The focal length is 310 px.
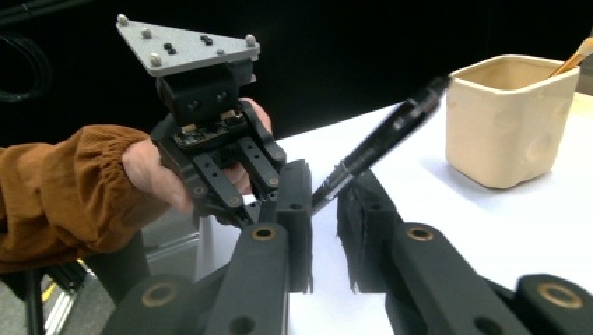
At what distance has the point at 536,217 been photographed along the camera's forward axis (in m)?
0.273

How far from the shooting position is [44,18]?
0.838 metres

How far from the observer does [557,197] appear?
0.284 meters

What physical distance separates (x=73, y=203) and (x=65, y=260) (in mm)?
81

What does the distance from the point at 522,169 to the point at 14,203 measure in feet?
1.555

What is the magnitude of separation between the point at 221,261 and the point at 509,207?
0.958 feet

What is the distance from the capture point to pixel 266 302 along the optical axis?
0.169ft

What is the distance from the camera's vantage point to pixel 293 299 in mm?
264

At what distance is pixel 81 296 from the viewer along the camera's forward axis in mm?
1328

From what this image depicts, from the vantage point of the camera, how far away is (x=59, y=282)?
133.8 centimetres

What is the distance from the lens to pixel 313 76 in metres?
0.878

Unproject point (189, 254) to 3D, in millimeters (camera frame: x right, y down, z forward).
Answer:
(-471, 392, 1344)

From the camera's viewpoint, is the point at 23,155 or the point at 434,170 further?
the point at 434,170

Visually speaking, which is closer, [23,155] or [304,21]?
[23,155]

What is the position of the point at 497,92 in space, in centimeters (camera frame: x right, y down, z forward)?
(17.1, -6.3, 25.6)

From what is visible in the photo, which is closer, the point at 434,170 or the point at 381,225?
the point at 381,225

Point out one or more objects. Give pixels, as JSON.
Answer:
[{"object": "black pen", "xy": [381, 140]}]

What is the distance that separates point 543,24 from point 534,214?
104.3 cm
